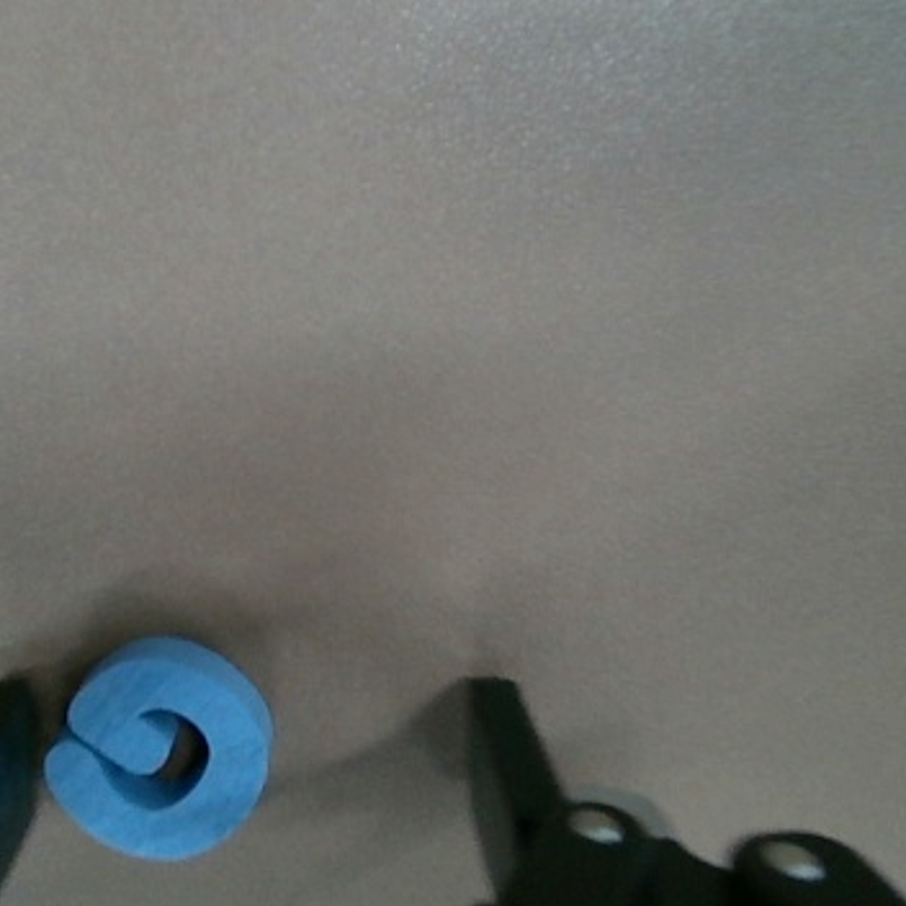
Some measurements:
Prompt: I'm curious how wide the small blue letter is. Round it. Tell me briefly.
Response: Roughly 3 cm.

